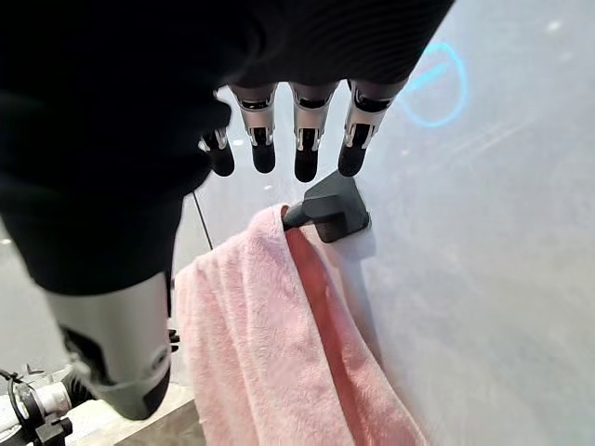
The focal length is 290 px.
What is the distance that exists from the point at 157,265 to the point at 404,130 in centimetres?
28.3

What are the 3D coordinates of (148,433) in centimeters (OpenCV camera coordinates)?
(-23.2, 33.8, 50.5)

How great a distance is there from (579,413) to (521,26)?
28.5cm

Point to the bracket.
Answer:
[330,209]

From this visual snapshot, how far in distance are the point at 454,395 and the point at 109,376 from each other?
30.1 cm

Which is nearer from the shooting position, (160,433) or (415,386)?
(415,386)

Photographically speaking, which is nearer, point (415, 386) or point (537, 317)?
point (537, 317)

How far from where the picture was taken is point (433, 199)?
269 mm

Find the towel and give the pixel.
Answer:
(280, 345)

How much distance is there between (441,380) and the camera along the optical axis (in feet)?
0.903

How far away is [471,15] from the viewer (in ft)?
0.780

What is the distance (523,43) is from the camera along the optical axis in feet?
0.702

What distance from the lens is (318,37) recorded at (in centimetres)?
7.6

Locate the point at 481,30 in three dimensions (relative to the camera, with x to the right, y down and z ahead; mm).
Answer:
(158, -165, 234)

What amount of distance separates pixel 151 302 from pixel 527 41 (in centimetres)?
29.9

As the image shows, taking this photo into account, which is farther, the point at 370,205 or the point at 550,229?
the point at 370,205

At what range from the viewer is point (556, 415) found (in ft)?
0.710

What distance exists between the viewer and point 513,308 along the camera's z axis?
231 mm

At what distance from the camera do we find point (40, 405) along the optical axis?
1.383 feet
